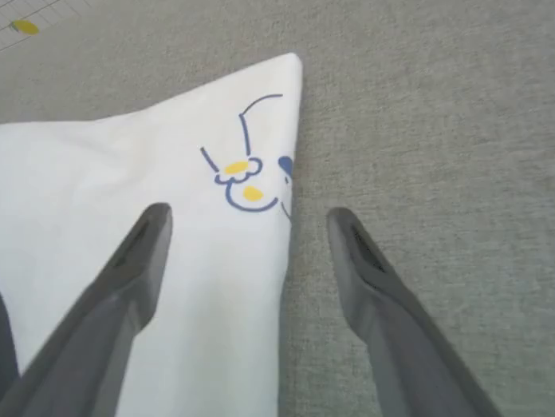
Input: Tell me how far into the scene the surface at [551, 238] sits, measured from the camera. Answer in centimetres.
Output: approximately 12.8 cm
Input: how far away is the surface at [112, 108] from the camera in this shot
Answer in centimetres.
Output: approximately 24.8 cm
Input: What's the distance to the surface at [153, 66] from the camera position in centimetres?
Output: approximately 25.0 cm
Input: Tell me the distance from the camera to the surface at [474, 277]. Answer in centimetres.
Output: approximately 13.2 cm
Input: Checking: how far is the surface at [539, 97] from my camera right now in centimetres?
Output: approximately 14.6 cm
